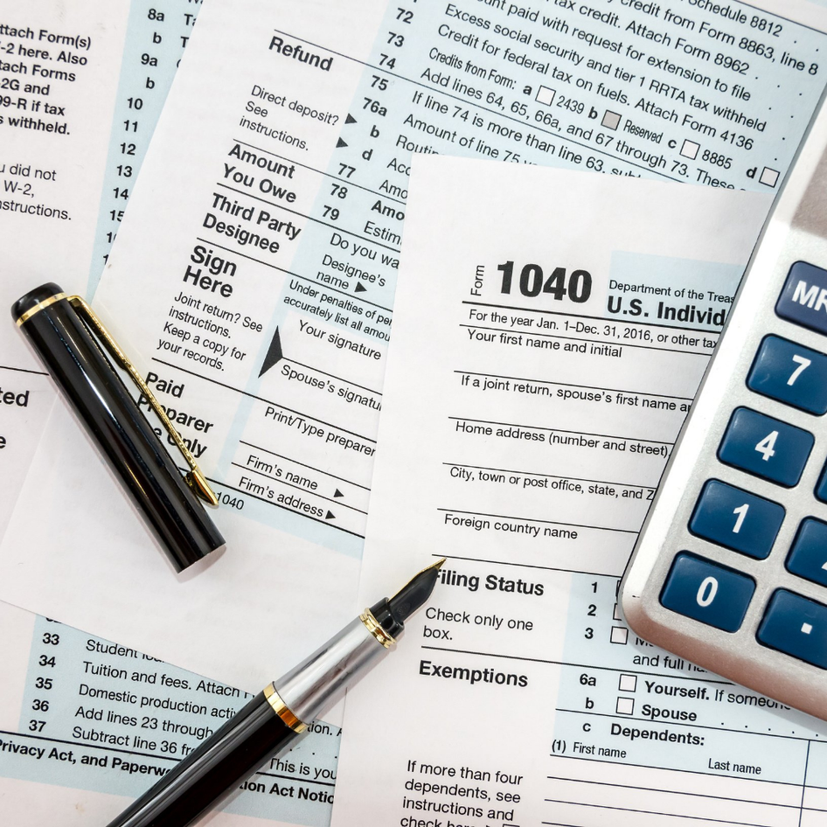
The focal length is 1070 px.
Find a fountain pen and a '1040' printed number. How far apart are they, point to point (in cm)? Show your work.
Fountain pen: pixel (278, 713), depth ≈ 20.0 cm
'1040' printed number: pixel (549, 282), depth ≈ 20.9 cm
Offset in the image plane ≈ 9.6 cm
Depth offset = 20.9 - 20.0 = 0.9 cm
Total distance = √(offset in the image plane² + depth offset²) = √(9.6² + 0.9²) = 9.6 cm
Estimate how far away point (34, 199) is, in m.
0.211
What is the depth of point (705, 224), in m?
0.208
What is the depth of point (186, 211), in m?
0.209
